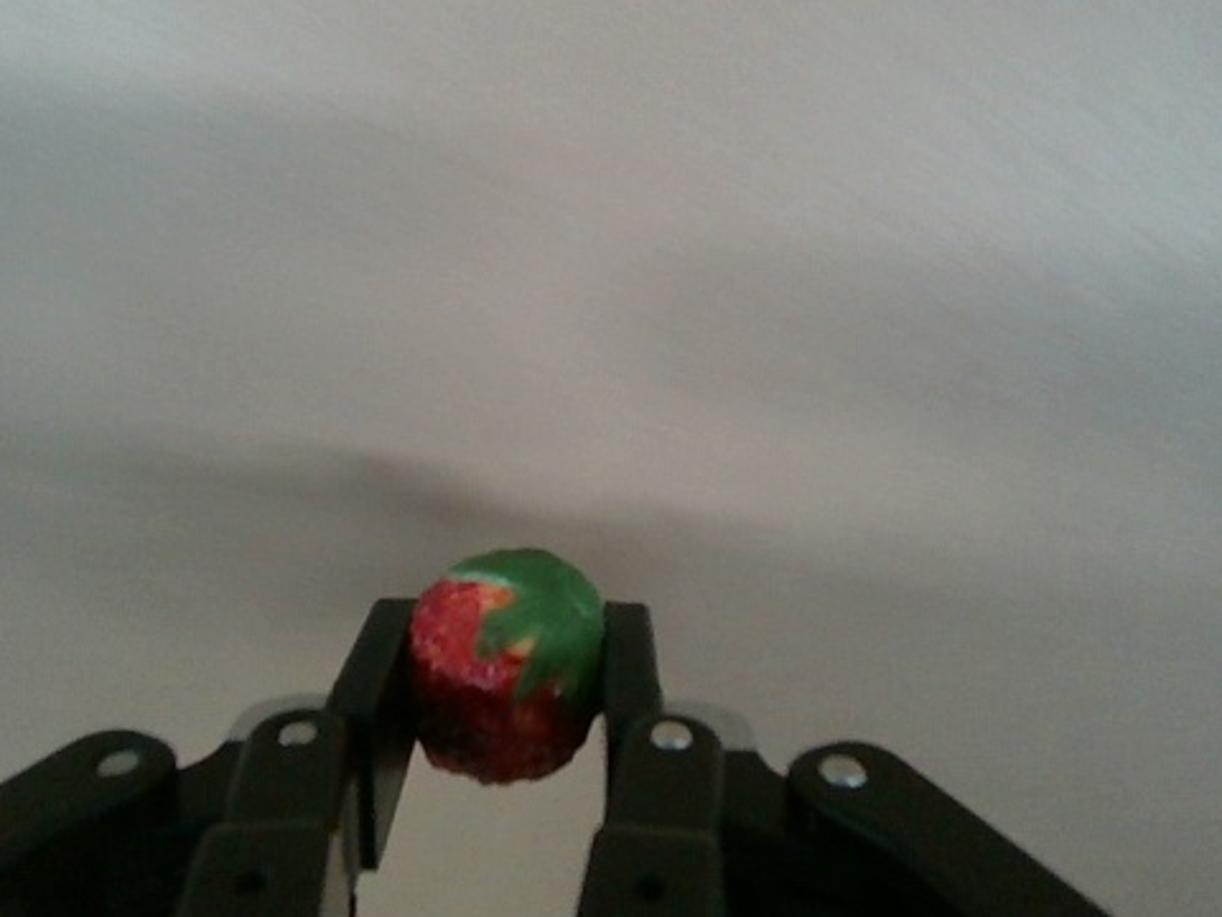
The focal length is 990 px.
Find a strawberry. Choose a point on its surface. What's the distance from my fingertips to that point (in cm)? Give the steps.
Where the fingertips would meet: pixel (508, 697), depth ≈ 16.4 cm
Strawberry: pixel (507, 625), depth ≈ 13.6 cm
Forward = object depth − fingertip depth = 13.6 − 16.4 = -2.8 cm
Right of the fingertips ≈ 0.2 cm
Down from the fingertips ≈ -2.1 cm
Total distance = √(forward² + right² + down²) = √((-2.8)² + 0.2² + (-2.1)²) = 3.5 cm
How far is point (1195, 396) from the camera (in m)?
0.189
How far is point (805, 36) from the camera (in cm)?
18.1
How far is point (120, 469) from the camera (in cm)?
20.0
